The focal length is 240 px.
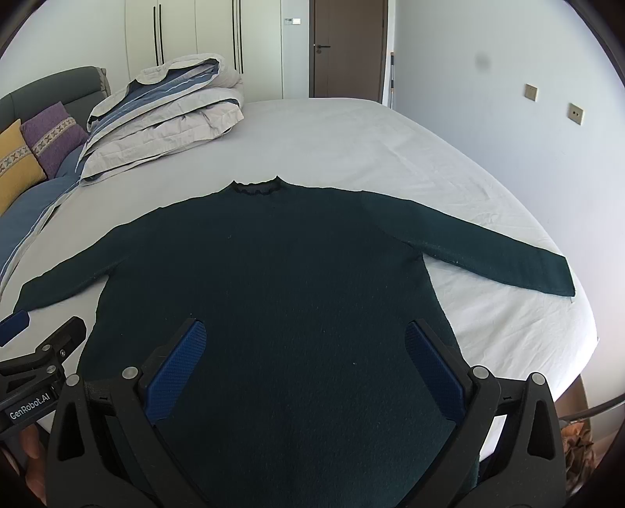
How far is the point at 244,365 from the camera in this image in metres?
0.23

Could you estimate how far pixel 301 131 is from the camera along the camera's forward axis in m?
0.76

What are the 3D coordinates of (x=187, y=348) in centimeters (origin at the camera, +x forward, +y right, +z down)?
(9.1, -5.1, 4.2)

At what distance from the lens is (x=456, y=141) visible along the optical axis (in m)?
1.41

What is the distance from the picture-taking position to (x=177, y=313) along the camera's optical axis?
0.27 meters

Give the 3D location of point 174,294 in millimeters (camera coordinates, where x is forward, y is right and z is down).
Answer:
(294, -177, 56)

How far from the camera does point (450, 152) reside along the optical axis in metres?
0.65

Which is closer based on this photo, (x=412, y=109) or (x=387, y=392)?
(x=387, y=392)

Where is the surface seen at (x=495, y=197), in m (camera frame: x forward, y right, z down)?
(0.468, 0.505, -0.148)

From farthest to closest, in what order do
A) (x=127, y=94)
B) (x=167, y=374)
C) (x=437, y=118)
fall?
(x=437, y=118) > (x=127, y=94) > (x=167, y=374)

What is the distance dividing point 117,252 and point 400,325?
47.6 cm

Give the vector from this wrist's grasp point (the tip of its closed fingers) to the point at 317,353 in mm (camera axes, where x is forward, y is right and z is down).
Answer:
(117, 15, 73)

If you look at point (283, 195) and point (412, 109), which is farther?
point (412, 109)

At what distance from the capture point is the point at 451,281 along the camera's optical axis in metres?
0.31

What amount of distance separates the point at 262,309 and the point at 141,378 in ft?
0.74

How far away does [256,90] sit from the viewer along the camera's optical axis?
1.83 metres

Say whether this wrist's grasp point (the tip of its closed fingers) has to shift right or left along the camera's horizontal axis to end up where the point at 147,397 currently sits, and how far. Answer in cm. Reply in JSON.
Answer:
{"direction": "left", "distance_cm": 5.3}

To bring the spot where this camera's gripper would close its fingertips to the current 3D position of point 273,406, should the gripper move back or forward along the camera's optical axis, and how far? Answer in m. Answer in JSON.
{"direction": "forward", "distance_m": 0.073}

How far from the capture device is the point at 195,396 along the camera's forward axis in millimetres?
201

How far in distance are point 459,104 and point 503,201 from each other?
4.601ft

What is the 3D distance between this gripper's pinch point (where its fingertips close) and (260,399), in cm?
14.3

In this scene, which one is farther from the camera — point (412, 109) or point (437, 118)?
point (412, 109)

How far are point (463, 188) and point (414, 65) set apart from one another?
6.952 ft

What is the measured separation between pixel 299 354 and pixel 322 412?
6.9 cm

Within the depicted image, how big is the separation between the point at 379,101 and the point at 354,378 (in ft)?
10.06

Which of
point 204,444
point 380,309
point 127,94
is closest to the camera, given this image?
point 204,444

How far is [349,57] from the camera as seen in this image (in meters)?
2.02
